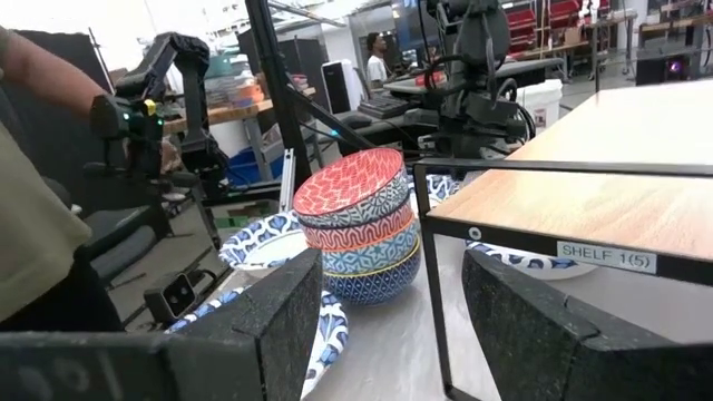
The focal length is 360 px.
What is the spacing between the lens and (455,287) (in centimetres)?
38.1

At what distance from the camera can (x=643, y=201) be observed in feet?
0.635

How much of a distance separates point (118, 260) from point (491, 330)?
92.4 centimetres

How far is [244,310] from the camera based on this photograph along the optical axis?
0.223 ft

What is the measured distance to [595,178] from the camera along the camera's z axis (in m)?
0.230

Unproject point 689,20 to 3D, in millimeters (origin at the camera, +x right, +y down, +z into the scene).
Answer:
(3169, -1759, 3468)

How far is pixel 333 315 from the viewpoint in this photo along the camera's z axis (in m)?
0.352

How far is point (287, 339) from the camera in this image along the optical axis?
7.4cm

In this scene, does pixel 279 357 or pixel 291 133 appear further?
pixel 291 133

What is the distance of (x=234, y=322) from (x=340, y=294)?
1.119 ft

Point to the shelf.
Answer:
[602, 179]

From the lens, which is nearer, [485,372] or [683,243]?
[683,243]

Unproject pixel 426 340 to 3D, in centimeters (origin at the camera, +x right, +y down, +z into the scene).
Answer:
(6.0, 12.7, 33.2)

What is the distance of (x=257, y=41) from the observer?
2.509ft

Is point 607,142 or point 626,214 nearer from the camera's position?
point 626,214

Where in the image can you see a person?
[45,224]

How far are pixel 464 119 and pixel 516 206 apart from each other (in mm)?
347

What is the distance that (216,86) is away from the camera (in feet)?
8.520

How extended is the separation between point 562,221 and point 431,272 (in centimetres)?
9.2
